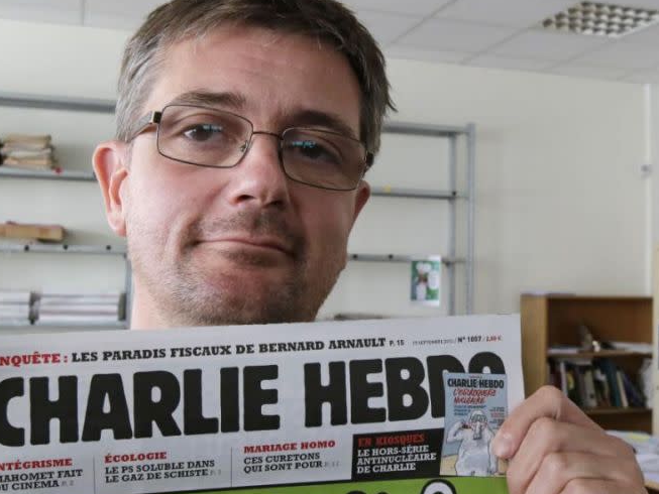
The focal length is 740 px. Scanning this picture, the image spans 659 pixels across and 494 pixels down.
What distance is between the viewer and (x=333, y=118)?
0.92 metres

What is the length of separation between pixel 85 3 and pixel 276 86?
3469 mm

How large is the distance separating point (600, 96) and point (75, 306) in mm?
3827

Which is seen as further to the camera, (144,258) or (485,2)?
(485,2)

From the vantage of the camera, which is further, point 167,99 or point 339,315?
point 339,315

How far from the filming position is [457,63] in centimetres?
493

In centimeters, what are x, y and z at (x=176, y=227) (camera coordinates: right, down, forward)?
(-18, -2, 86)

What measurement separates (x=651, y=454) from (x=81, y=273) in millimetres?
3093

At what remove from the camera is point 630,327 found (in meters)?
5.19

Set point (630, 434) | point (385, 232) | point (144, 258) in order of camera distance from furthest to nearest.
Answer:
point (385, 232) > point (630, 434) > point (144, 258)

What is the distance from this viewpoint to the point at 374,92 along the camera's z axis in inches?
41.1

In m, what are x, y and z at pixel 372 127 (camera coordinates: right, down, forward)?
(0.06, -0.17, 1.06)

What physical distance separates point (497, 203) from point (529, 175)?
32cm

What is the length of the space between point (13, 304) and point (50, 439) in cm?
342

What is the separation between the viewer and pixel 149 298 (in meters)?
0.90

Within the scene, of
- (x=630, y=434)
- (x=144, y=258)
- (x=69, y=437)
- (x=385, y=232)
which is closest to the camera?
(x=69, y=437)

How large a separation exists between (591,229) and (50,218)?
3.57m

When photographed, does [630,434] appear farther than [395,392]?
Yes

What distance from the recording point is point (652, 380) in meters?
4.86

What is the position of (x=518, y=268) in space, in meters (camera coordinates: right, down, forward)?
(1.27, 0.15, 5.01)

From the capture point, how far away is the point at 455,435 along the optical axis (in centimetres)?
73

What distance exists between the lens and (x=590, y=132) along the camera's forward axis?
5.28m

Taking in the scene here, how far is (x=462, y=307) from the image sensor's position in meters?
4.72
